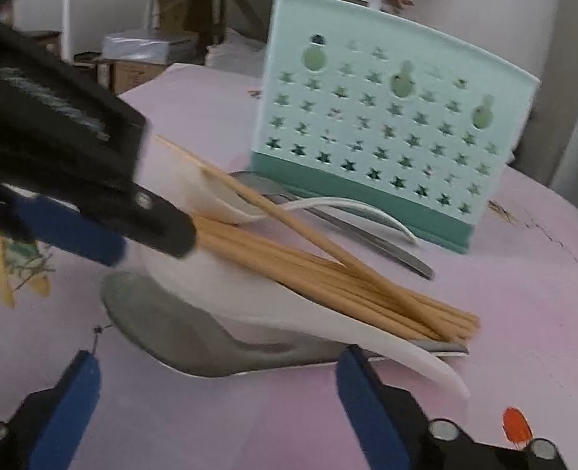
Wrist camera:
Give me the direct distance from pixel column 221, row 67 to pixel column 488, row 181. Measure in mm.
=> About 1361 millimetres
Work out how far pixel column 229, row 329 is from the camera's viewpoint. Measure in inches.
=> About 6.6 inches
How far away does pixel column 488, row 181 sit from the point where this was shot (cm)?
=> About 25.3 centimetres
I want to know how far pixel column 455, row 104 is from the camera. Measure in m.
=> About 0.230 metres
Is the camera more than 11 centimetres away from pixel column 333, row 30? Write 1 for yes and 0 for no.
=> 1
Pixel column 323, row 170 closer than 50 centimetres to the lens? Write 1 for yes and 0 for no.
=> 1
